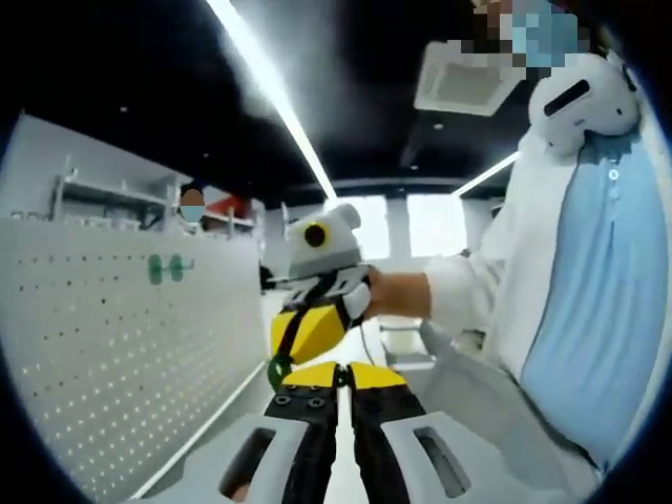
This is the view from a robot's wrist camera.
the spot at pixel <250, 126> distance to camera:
2486 mm
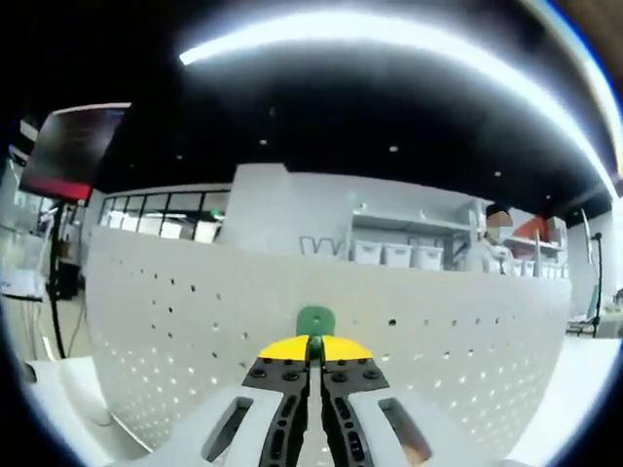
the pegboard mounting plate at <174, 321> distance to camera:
141 mm
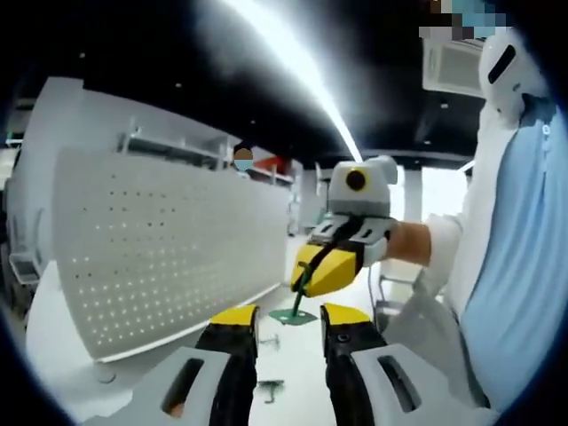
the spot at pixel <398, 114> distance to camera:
2507 mm
